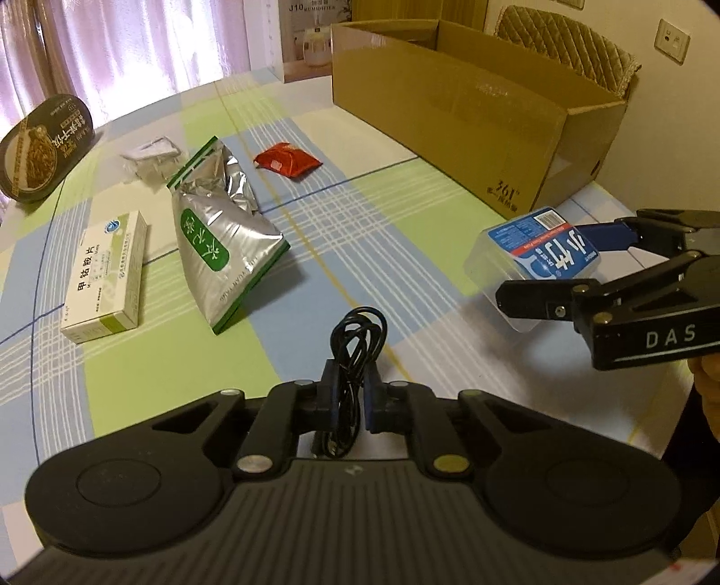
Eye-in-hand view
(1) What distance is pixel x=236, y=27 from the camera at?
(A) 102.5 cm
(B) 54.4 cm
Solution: A
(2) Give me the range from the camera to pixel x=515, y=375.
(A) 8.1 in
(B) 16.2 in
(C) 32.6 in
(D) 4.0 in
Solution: A
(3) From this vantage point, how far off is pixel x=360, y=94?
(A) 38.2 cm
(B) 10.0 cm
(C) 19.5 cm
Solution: A
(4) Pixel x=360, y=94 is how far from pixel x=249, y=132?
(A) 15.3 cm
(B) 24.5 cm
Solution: A
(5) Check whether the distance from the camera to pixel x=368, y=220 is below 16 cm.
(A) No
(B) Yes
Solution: A
